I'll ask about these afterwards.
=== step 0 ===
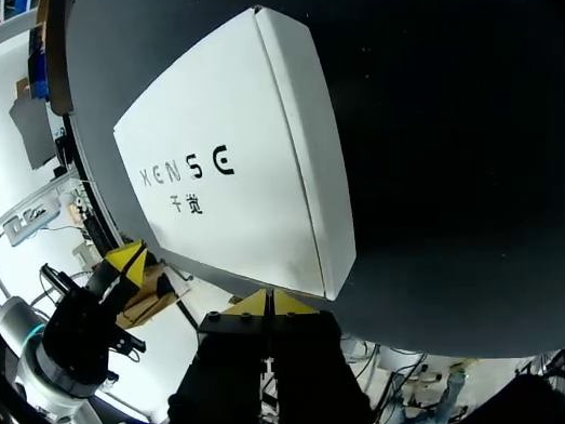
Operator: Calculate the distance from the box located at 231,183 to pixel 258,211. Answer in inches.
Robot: 0.6 in
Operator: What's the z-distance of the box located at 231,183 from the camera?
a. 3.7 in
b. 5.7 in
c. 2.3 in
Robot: a
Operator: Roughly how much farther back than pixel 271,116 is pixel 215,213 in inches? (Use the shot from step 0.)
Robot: 1.4 in
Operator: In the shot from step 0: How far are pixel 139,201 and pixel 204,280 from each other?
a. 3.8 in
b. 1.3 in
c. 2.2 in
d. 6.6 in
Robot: d
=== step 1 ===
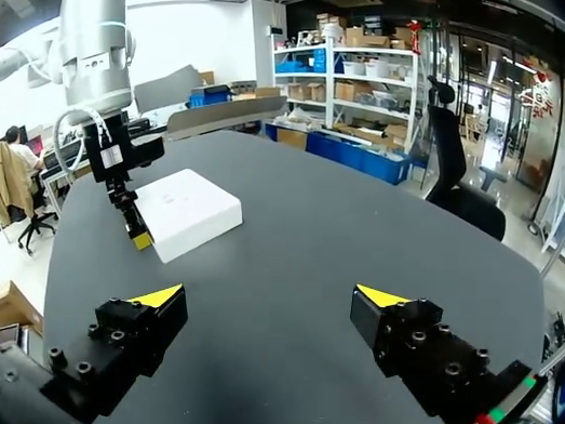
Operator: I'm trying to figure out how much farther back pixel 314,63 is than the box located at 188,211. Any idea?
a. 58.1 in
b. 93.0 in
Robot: b
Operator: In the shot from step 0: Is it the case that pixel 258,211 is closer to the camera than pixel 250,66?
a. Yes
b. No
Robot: b
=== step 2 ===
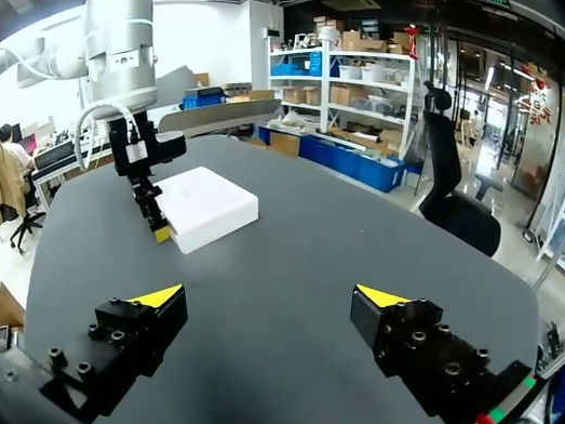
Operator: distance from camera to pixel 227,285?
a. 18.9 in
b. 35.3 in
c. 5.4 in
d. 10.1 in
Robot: d
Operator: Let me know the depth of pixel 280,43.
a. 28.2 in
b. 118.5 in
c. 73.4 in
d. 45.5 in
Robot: b
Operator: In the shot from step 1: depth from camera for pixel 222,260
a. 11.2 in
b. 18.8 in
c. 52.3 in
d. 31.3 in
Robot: a
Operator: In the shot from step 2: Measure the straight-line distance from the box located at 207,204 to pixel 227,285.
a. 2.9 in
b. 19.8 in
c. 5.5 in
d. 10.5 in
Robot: c
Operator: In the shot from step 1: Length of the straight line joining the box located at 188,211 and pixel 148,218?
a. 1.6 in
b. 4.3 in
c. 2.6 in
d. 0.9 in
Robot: c
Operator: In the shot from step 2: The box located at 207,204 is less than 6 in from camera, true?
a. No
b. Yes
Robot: a
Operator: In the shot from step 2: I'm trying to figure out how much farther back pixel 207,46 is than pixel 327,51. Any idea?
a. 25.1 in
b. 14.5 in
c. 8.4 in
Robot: b
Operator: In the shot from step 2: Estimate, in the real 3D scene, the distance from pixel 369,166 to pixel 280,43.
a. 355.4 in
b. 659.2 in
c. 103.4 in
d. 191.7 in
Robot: c
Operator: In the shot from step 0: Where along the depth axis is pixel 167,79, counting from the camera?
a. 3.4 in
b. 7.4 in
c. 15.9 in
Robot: a
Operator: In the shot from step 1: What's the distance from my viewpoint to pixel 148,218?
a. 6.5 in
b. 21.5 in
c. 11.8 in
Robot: c
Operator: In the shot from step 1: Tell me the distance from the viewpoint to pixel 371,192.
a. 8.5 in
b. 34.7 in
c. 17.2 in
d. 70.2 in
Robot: c
